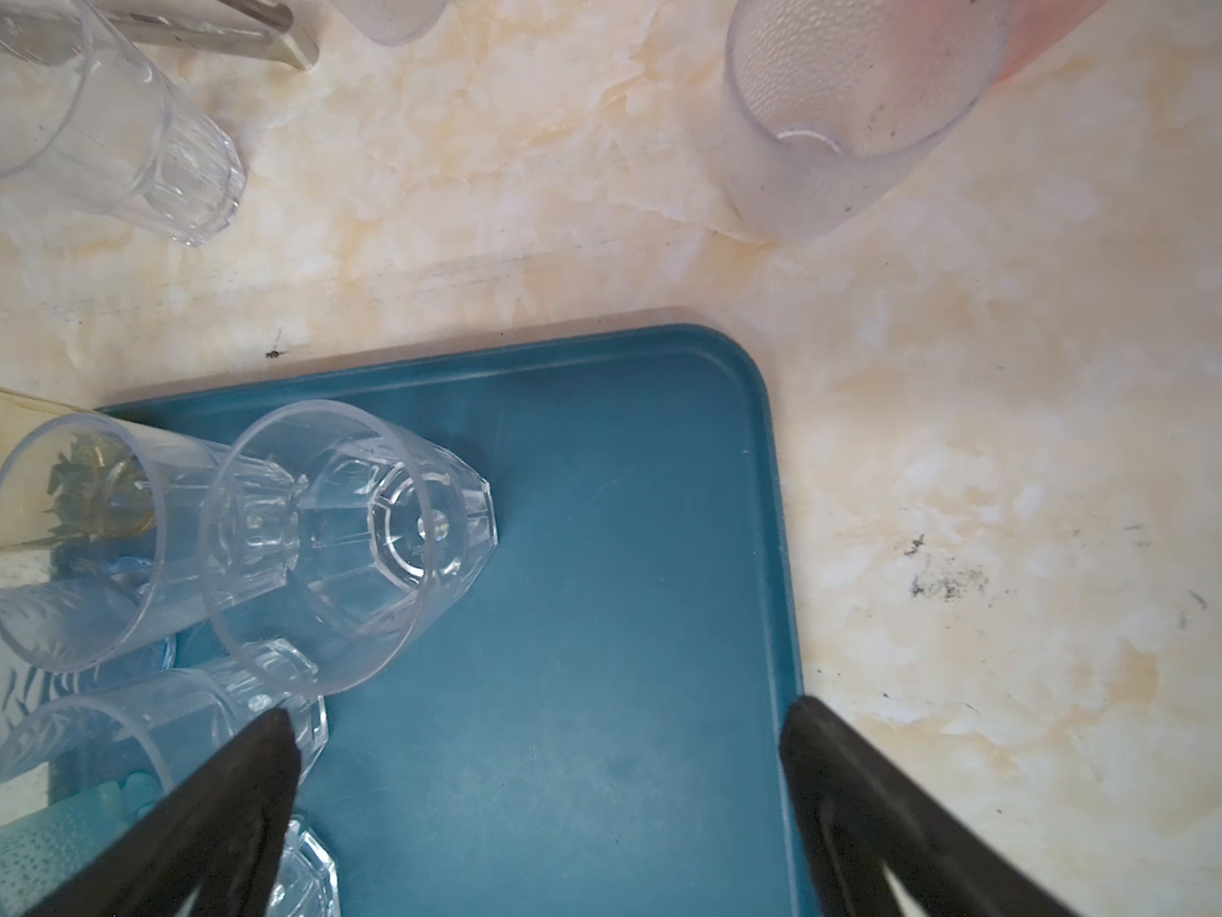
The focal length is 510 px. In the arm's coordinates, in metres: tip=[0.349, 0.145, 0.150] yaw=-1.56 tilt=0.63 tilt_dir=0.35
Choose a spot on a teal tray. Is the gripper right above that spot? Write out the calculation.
Teal tray: pixel (582, 556)
Spot straight below the gripper: (619, 608)
Error right in the picture: about -0.017 m
Error up in the picture: about 0.021 m
Picture right, in the arm's axes = (cos(yaw), sin(yaw)) = (cos(-1.56), sin(-1.56)) = (0.011, -1.000)
Picture up, in the arm's axes = (-sin(yaw), cos(yaw)) = (1.000, 0.011)
Move = error right * picture right + error up * picture up = -0.017 * (0.011, -1.000) + 0.021 * (1.000, 0.011) = (0.021, 0.017) m
Goal = tip + move = (0.349, 0.145) + (0.021, 0.017) = (0.370, 0.162) m
Distance to move = sqrt(0.021^2 + 0.017^2) = 0.027 m
Lined up (within 0.02 m)? 0.027 >= 0.02, so no
